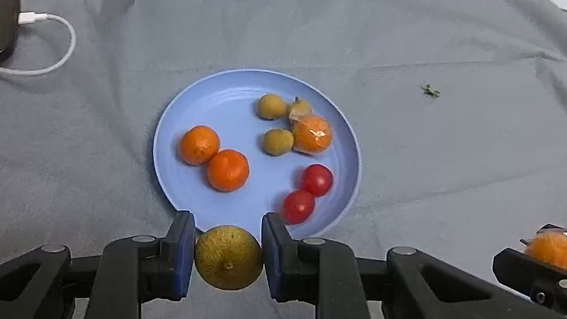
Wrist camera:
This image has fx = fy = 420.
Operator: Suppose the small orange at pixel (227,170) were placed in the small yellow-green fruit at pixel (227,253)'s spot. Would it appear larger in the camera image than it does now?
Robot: yes
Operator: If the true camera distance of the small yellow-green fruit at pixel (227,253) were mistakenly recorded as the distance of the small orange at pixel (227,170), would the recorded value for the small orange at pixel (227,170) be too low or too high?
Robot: too low
